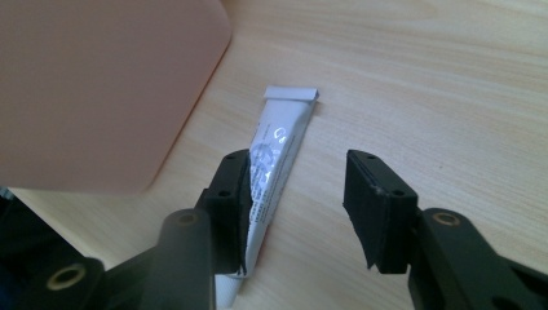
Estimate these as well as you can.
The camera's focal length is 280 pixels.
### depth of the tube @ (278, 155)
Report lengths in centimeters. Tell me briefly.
Somewhere near 16.1 centimetres.

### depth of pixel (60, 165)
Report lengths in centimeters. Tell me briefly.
Somewhere near 12.9 centimetres.

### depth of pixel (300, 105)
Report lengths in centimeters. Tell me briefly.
Somewhere near 16.8 centimetres.

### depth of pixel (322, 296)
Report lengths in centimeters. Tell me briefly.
Somewhere near 15.0 centimetres.

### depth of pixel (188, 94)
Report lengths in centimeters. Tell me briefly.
Somewhere near 18.5 centimetres.

